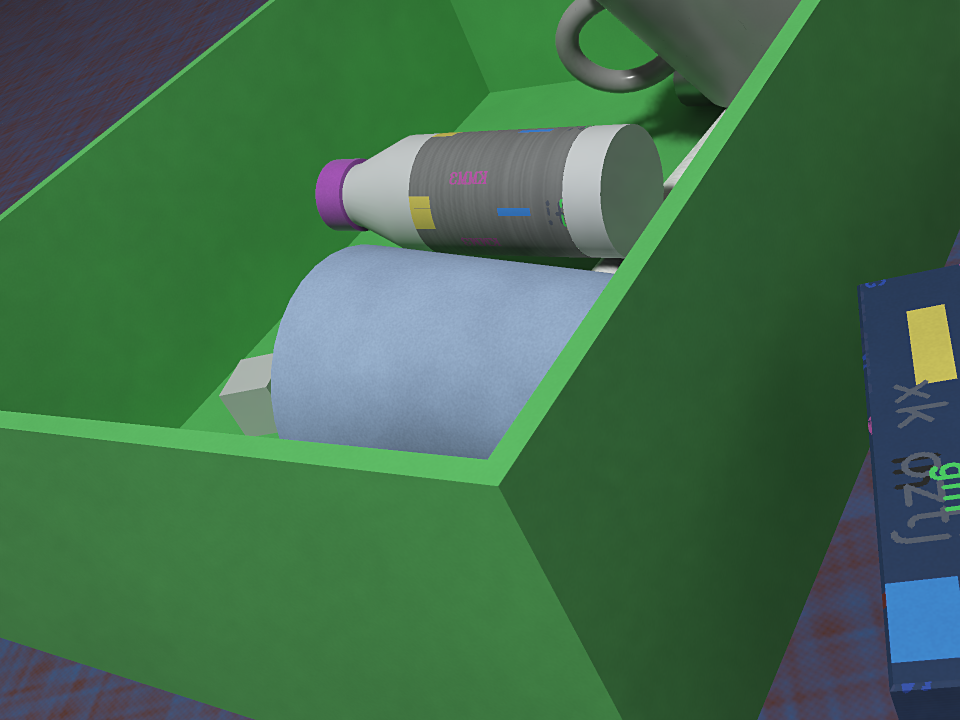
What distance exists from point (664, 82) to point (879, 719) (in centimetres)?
38.8

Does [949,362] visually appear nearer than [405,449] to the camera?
Yes

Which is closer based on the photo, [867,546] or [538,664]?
[538,664]

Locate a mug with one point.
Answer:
(682,39)

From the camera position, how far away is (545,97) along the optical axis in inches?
25.06

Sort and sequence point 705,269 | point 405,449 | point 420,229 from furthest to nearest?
point 420,229, point 405,449, point 705,269

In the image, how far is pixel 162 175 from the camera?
0.50m

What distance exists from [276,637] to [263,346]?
25.5 centimetres

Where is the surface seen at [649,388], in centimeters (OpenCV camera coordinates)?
(3.5, 0.6, 24.0)

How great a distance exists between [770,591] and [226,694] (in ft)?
0.54

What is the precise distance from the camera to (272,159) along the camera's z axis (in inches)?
21.49

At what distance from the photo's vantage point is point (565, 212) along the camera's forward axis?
40.5cm

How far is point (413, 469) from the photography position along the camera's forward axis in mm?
214

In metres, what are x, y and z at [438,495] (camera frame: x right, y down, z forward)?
(-0.007, 0.024, 0.212)

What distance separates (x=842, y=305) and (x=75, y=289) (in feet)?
0.98

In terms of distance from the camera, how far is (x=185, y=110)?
50.6 cm

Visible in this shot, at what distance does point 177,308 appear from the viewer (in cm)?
50.6

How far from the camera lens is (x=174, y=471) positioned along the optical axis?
0.861 feet
